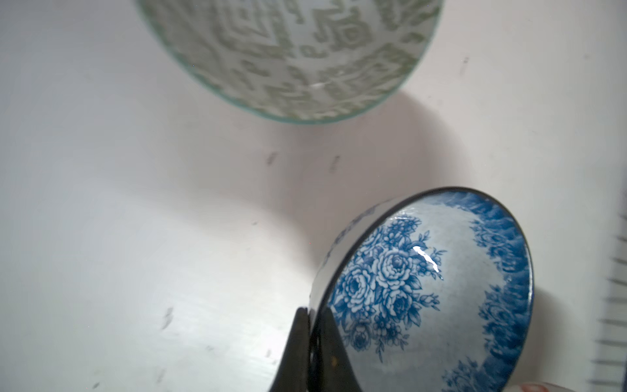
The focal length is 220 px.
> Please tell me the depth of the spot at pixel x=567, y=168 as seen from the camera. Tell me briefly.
Approximately 180 millimeters.
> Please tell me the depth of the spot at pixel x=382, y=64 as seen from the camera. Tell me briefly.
Approximately 107 millimeters.
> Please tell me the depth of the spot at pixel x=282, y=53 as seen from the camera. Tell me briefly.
Approximately 128 millimeters.
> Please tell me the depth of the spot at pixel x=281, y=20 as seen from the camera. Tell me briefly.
Approximately 128 millimeters.
